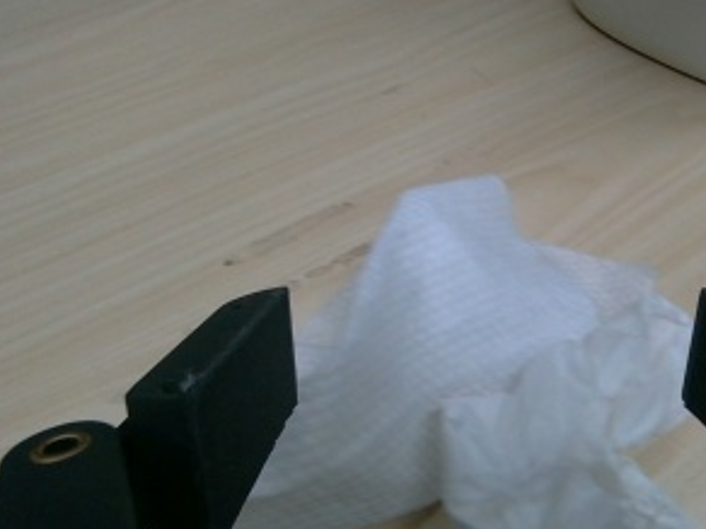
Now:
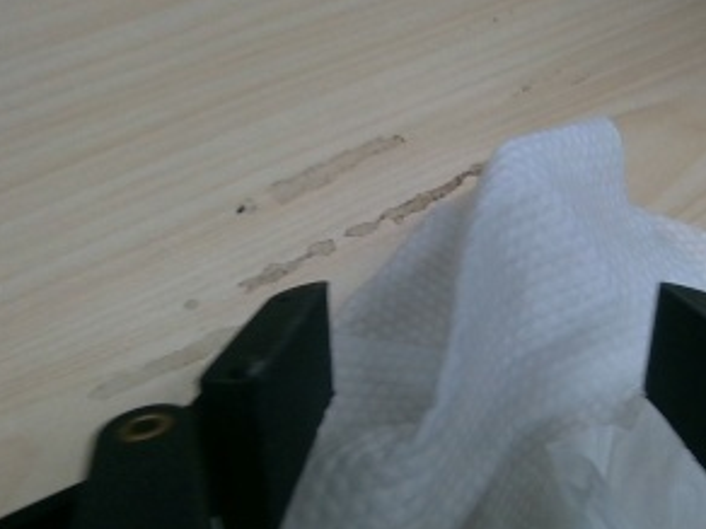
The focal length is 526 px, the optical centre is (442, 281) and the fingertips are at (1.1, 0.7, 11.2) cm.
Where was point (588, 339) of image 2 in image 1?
[475, 327]
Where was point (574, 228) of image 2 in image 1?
[457, 247]
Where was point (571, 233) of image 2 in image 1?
[455, 250]
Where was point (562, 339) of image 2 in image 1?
[454, 327]
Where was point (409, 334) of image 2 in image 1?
[347, 338]
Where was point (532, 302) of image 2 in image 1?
[427, 300]
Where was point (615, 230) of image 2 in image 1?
[499, 251]
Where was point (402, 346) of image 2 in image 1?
[340, 349]
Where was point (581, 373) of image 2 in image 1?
[473, 352]
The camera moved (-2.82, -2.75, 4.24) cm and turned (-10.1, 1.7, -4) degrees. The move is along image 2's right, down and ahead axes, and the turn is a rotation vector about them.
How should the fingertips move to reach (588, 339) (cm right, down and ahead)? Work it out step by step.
In image 1: (475, 327)
Lens distortion: small
Corrected for the turn = (475, 327) rotated by (10.1, -1.7, 4) degrees = (459, 236)
Disparity in x = 459 - 588 = -129 px
Pixels from centre = 459 - 442 = 17 px
Depth = (focal length * move right - pixels from centre * move ahead) / disparity = (526 * (-2.82) - 17 * 4.24) / (-129) = (-1483.32 - 72.08) / (-129) = -1555.4 / (-129) = 12.1 cm
Right of the camera = (x - centre x) * depth / focal length = (588 - 442) * 12.1 / 526 = 3.4 cm
Down from the camera = (y - centre y) * depth / focal length = (339 - 281) * 12.1 / 526 = 1.3 cm
From the fingertips = (right, down, depth) - fingertips = (3.4, 1.3, 12.1) - (1.1, 0.7, 11.2) = (2.3, 0.6, 0.9) cm
Would closing now pinch that exact spot? maybe
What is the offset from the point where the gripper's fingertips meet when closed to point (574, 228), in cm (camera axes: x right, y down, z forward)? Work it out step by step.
In image 1: (457, 247)
Lens distortion: small
Corrected for the turn = (457, 247) rotated by (10.1, -1.7, 4) degrees = (447, 153)
Disparity in x = 447 - 574 = -127 px
Pixels from centre = 447 - 442 = 5 px
Depth = (focal length * move right - pixels from centre * move ahead) / disparity = (526 * (-2.82) - 5 * 4.24) / (-127) = (-1483.32 - 21.2) / (-127) = -1504.52 / (-127) = 11.8 cm
Right of the camera = (x - centre x) * depth / focal length = (574 - 442) * 11.8 / 526 = 3.0 cm
Down from the camera = (y - centre y) * depth / focal length = (228 - 281) * 11.8 / 526 = -1.2 cm
From the fingertips = (right, down, depth) - fingertips = (3.0, -1.2, 11.8) - (1.1, 0.7, 11.2) = (1.9, -1.9, 0.6) cm
Would closing now pinch that exact spot? maybe
